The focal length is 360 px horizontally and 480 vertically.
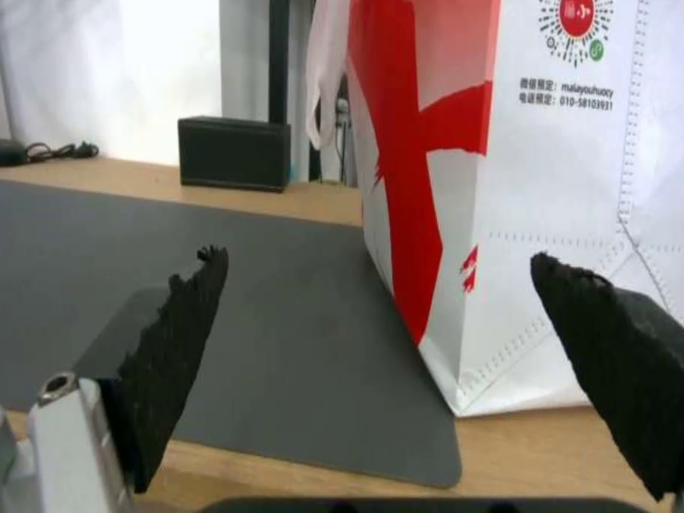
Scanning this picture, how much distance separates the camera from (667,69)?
0.687 feet

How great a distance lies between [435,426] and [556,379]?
8.6cm

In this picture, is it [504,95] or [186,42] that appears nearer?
[504,95]

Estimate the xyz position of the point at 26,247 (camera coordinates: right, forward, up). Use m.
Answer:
(-0.369, 0.430, 0.007)

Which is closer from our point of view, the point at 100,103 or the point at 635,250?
the point at 635,250

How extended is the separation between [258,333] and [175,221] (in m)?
0.28

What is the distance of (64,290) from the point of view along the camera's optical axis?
0.37 meters

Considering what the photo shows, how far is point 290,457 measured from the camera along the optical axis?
0.23 meters

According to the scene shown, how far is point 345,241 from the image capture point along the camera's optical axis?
54.9 cm

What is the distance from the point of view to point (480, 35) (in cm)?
20.2

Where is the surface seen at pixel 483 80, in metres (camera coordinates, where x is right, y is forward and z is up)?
(0.080, 0.205, 0.074)

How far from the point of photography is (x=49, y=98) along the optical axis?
34.64 inches

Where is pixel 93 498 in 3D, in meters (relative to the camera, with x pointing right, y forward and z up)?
(-0.039, 0.057, -0.028)

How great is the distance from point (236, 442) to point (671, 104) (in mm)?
314

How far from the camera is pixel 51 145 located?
0.91m

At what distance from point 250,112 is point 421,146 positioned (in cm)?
81.1

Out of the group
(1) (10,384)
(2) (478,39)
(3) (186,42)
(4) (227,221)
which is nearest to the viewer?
(2) (478,39)

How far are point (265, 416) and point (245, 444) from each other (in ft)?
0.08

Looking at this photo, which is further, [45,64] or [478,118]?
[45,64]

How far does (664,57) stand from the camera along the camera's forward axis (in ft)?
0.68

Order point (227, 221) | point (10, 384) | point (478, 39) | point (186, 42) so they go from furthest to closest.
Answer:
point (186, 42), point (227, 221), point (10, 384), point (478, 39)

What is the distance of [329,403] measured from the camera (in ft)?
0.90

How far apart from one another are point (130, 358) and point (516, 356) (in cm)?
23.2
